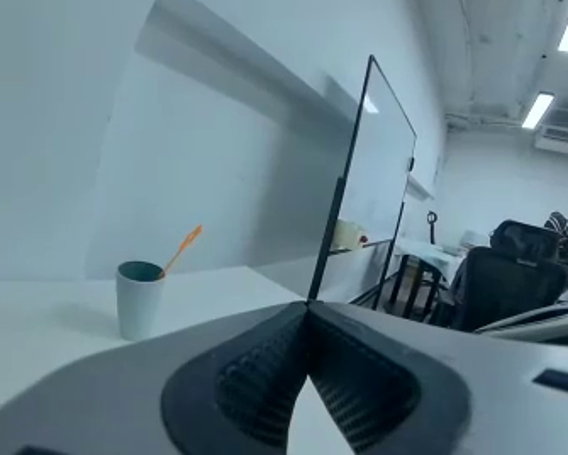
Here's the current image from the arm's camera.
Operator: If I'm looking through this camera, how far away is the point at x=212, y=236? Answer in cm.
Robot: 97.8 cm from the camera.
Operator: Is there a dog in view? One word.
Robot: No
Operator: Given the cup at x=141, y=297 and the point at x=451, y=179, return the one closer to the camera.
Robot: Pretty sure it's the cup at x=141, y=297.
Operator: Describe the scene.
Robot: A gripper reaches over a white table where a pale cup holds an orange stick-like item. Behind it are a whiteboard on a stand, dark office chairs and white walls. Bright ceiling lights are on at the upper right.
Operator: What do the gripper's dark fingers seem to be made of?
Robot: Black rubber or flexible plastic
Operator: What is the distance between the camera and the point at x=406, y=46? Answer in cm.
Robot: Roughly 161.6 cm.
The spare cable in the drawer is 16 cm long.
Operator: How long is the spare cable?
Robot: The spare cable is 16 cm long.
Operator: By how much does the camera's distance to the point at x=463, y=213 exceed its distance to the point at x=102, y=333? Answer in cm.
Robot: Close to 358.7 cm.
